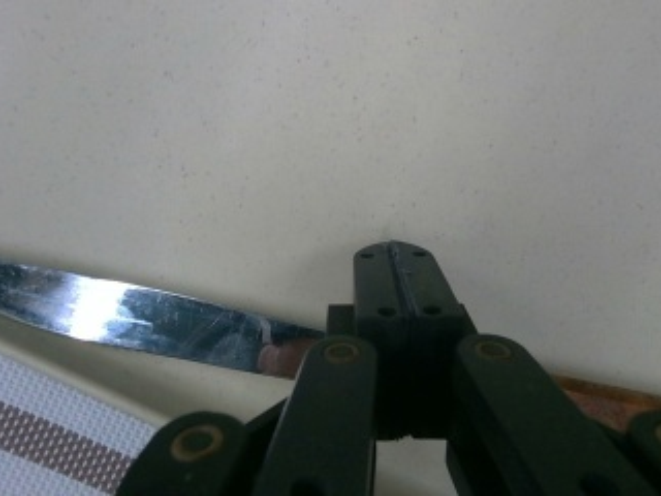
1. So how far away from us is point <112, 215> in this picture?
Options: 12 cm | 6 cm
12 cm
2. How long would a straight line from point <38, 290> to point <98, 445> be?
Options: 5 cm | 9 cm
5 cm
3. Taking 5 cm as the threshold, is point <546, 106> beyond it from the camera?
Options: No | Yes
Yes
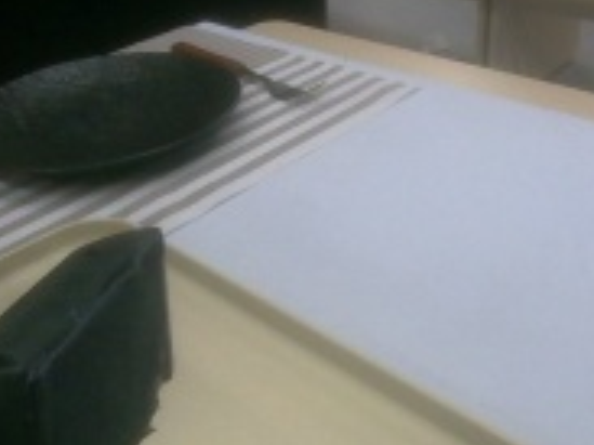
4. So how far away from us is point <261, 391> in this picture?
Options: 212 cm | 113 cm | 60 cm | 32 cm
32 cm
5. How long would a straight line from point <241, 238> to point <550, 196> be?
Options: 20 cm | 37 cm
20 cm
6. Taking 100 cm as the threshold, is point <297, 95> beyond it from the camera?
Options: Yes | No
No
